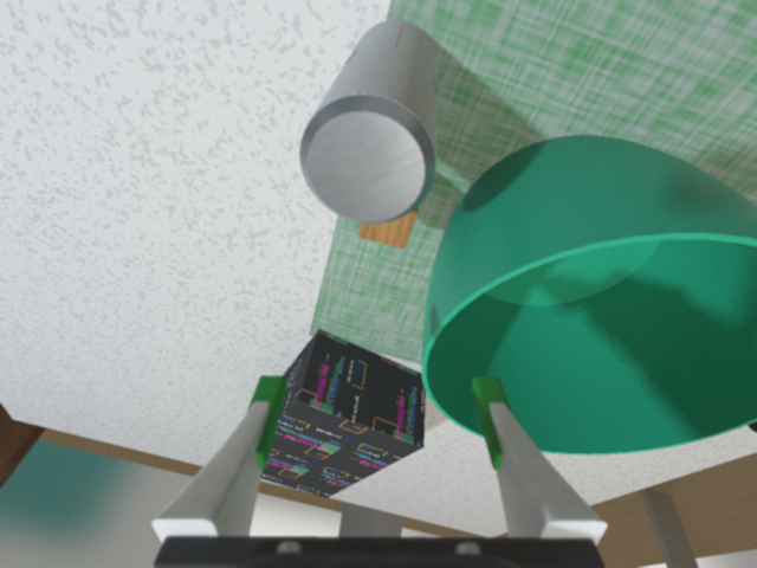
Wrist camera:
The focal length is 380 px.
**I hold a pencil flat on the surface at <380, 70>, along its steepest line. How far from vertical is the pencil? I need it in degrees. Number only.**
0

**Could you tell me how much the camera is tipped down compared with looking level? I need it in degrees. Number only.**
45

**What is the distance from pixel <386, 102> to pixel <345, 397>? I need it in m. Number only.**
0.327

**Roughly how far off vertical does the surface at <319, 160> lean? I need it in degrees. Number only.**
90

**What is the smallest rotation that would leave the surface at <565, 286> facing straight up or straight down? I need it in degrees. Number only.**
0

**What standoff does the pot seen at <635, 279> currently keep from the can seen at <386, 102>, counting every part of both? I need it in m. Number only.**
0.048

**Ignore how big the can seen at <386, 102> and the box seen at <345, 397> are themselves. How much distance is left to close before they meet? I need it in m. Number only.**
0.254

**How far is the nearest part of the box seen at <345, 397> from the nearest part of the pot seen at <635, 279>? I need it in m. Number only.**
0.138

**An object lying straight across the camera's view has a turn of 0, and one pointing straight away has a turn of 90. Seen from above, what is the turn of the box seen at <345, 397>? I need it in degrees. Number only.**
60

